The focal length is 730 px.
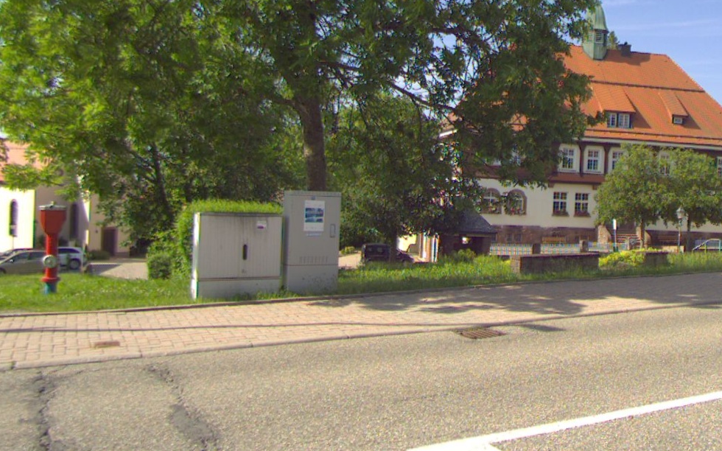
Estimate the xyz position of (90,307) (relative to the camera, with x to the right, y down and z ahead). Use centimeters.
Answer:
(-302, 89, 888)

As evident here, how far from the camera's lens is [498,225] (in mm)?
57769

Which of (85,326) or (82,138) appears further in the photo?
(82,138)

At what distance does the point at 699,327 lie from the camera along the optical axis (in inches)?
305

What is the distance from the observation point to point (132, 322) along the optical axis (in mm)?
8163

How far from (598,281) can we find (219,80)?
6.27m

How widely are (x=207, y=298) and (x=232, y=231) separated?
40.5 inches

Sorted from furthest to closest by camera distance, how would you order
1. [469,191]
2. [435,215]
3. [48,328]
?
1. [435,215]
2. [469,191]
3. [48,328]

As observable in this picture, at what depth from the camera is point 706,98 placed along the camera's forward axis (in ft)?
202

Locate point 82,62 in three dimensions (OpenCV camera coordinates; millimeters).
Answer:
(-3356, -1937, 9461)

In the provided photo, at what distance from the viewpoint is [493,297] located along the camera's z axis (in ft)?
31.4

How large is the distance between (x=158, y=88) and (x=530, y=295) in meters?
5.75

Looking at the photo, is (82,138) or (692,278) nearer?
(82,138)

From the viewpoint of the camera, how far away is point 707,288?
1082 centimetres

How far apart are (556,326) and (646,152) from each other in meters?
44.3

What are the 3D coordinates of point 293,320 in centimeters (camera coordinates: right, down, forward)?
(-68, 96, 788)

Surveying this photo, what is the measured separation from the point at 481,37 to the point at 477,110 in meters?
2.12

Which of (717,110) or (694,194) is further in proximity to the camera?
(717,110)

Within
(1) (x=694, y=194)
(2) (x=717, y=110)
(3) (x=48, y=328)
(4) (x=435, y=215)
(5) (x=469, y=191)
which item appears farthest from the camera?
(2) (x=717, y=110)

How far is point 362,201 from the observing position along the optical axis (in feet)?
149

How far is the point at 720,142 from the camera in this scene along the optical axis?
5878 centimetres

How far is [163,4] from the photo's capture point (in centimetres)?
1004

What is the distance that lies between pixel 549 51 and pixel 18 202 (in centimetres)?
8166
